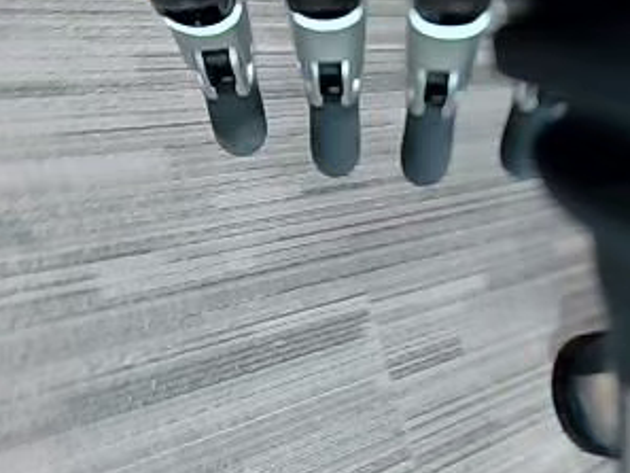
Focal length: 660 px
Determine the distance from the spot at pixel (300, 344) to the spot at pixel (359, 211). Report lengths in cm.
approx. 15.0 cm

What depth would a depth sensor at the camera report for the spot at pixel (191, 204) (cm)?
approx. 62.2 cm

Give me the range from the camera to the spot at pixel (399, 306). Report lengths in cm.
approx. 68.6 cm

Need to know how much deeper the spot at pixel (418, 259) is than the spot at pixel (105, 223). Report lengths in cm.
approx. 11.1 cm

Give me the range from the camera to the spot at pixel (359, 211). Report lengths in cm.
approx. 68.6 cm

